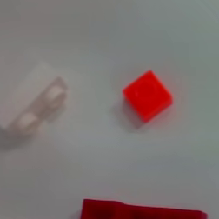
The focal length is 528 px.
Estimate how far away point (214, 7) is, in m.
0.240
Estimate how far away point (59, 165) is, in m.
0.224
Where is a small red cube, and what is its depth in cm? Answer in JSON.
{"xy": [149, 96], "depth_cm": 22.2}
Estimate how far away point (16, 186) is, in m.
0.223
